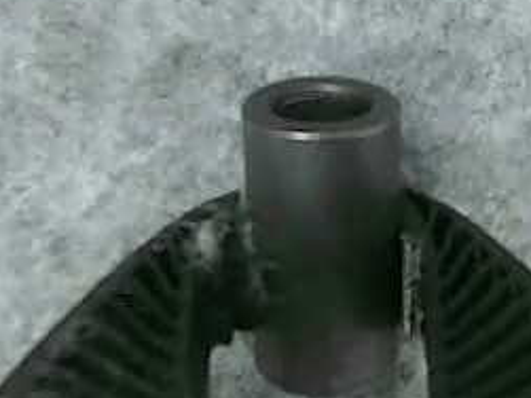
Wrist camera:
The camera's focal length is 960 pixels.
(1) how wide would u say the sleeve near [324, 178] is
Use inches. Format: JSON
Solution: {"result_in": 0.7}
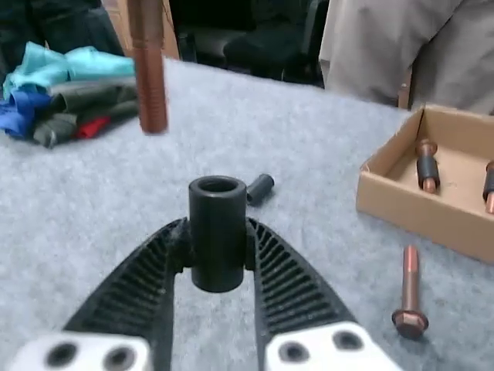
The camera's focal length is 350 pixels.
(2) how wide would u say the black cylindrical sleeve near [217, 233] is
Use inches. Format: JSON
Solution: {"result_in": 0.7}
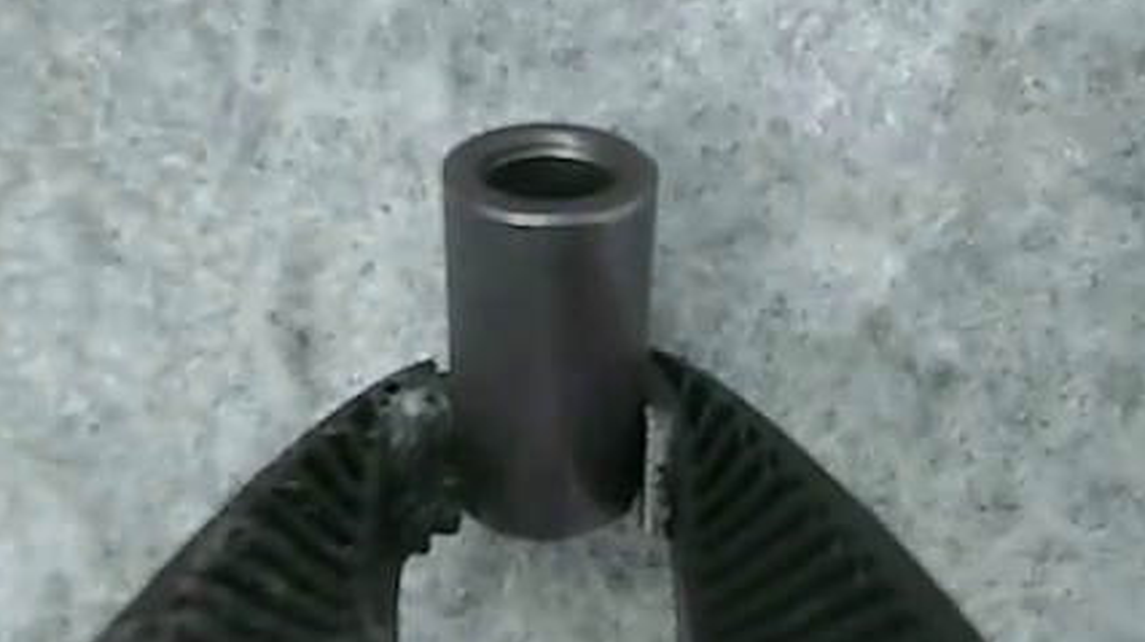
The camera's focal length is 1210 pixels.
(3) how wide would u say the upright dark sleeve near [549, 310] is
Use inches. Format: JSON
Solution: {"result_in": 0.7}
